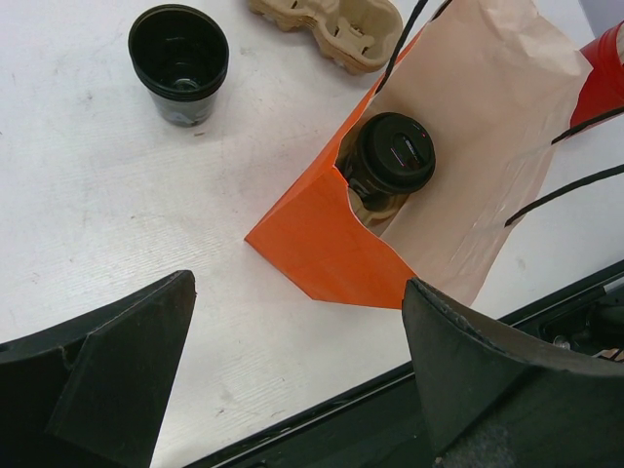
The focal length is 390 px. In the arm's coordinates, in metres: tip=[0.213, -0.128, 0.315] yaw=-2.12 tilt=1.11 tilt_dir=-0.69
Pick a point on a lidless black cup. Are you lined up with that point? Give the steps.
Lidless black cup: pixel (178, 48)
Going straight down, the gripper lands at: (234, 303)
Error right in the image ≈ -0.077 m
Error up in the image ≈ 0.260 m
Image right, in the arm's axes = (cos(yaw), sin(yaw)) = (cos(-2.12), sin(-2.12)) = (-0.522, -0.853)
Image up, in the arm's axes = (-sin(yaw), cos(yaw)) = (0.853, -0.522)
Move = error right × image right + error up × image up = -0.077 × (-0.522, -0.853) + 0.260 × (0.853, -0.522) = (0.262, -0.070) m
New position = tip + move = (0.213, -0.128) + (0.262, -0.070) = (0.475, -0.198) m
Length of the move = √(0.262² + (-0.070)²) = 0.271 m
Lined up (within 0.02 m)? 0.271 ≥ 0.02, so no
